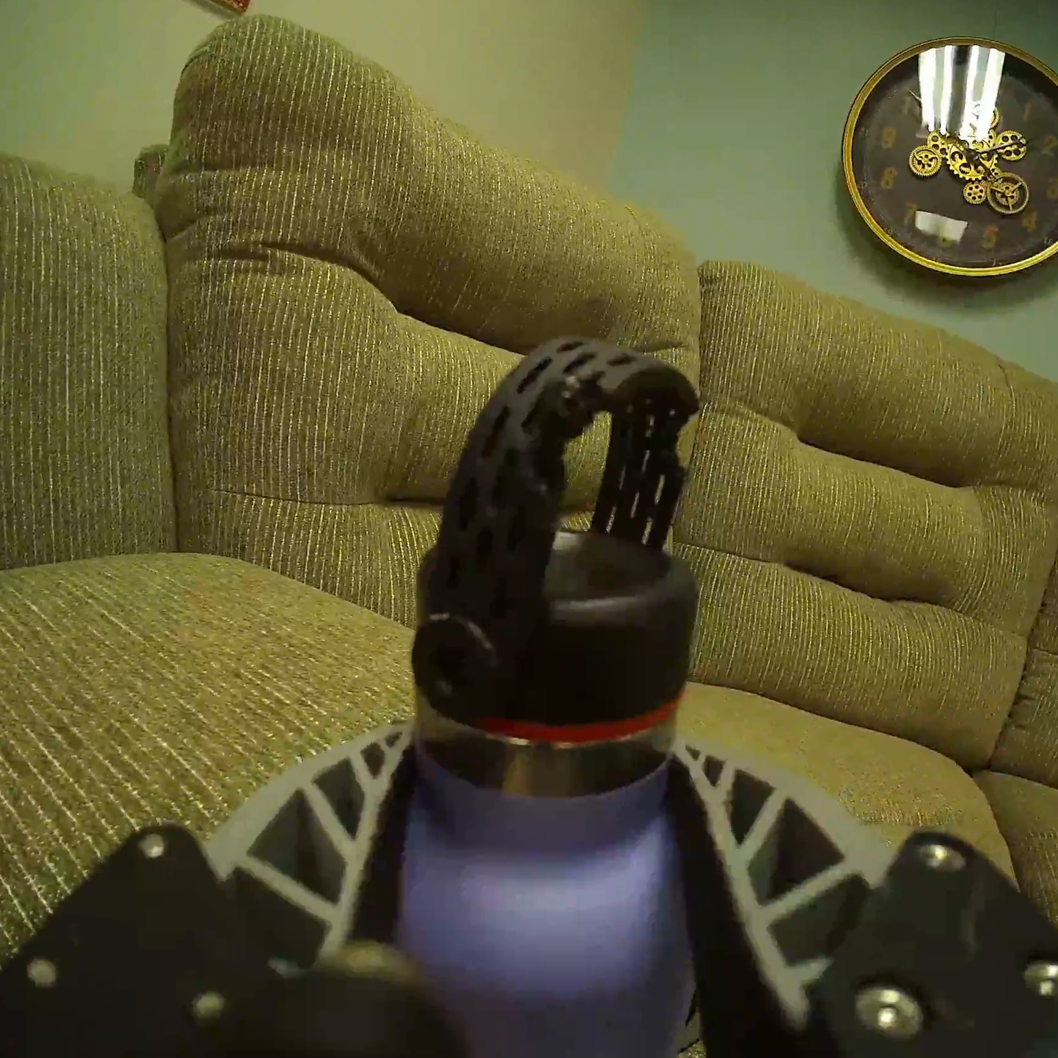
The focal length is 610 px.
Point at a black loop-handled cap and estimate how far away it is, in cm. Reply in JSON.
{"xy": [552, 629], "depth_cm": 8.9}
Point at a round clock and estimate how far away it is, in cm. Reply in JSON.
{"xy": [969, 147], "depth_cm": 115.0}
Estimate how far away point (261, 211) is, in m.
0.498
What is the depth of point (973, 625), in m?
0.907
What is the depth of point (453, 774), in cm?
9.8
